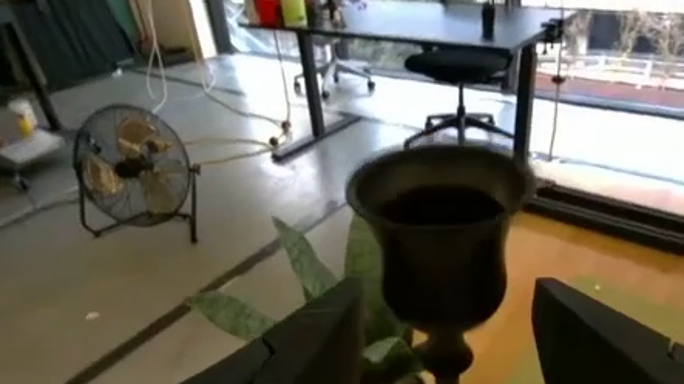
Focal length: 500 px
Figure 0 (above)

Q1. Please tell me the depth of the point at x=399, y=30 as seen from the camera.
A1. I'd say 2.37 m.

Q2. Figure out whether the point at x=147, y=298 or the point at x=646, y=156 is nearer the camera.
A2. The point at x=147, y=298, by the look of it.

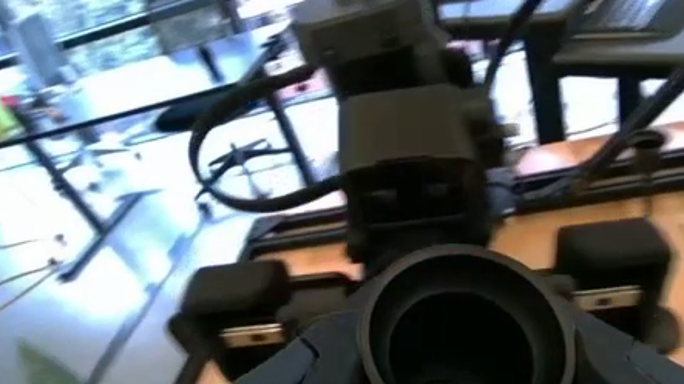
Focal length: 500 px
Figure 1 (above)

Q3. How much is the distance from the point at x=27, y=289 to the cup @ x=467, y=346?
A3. Just about 3.45 m.

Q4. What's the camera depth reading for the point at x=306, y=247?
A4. Roughly 0.83 m from the viewpoint.

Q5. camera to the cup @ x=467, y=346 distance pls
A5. That's 0.10 m.

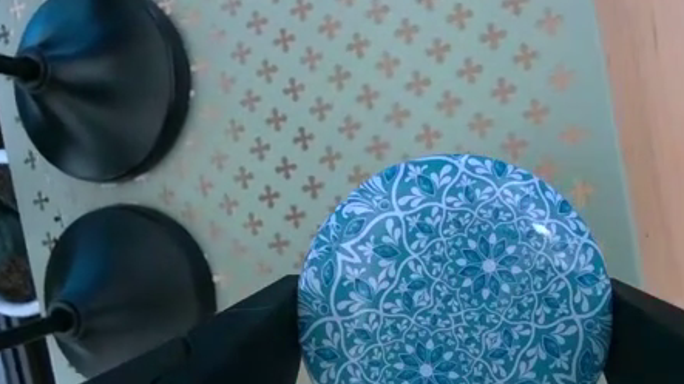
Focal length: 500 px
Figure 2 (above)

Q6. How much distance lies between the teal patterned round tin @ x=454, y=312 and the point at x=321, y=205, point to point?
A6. Around 0.08 m, point to point.

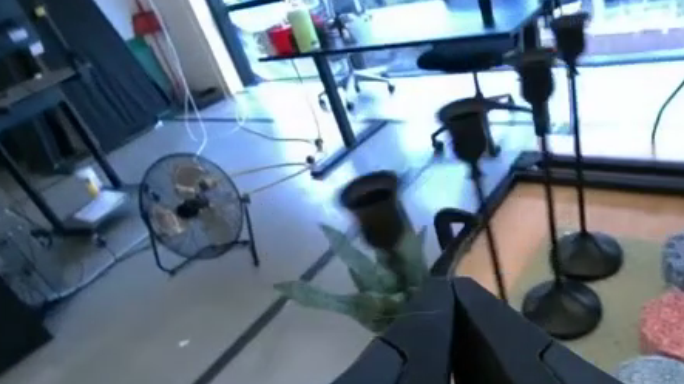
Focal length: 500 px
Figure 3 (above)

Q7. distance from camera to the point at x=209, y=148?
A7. About 4.38 m from the camera.

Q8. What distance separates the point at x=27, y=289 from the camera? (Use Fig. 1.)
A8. Its depth is about 3.00 m.

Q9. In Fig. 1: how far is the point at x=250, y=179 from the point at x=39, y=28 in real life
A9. Best guess: 1.91 m.

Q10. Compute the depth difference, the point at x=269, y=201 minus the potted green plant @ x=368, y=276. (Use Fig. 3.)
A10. I'd say 2.74 m.

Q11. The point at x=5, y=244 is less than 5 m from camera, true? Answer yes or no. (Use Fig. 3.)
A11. yes

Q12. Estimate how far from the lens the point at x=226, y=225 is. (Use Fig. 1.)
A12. The camera is 2.83 m from the point at x=226, y=225.

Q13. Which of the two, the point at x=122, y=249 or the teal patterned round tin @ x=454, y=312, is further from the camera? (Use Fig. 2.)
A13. the point at x=122, y=249

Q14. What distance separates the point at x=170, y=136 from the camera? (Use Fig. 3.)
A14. The camera is 4.99 m from the point at x=170, y=136.

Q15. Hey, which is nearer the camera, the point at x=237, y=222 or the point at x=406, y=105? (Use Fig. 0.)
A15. Going with the point at x=237, y=222.

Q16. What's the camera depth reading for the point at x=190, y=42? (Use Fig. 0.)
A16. Roughly 5.29 m from the viewpoint.

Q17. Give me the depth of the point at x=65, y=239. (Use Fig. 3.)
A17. The point at x=65, y=239 sits about 3.61 m away.

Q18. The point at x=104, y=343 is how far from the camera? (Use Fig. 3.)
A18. The point at x=104, y=343 sits about 2.43 m away.

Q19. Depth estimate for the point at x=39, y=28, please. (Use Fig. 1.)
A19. Maybe 3.64 m.

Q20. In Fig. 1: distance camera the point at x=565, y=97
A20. Maybe 1.03 m.

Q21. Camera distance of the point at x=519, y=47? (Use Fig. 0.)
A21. 2.00 m or so.

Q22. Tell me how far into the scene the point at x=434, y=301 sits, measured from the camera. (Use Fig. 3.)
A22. 0.09 m, roughly.

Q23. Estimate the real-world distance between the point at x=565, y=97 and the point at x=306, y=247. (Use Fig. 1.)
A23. Roughly 0.65 m in a straight line.

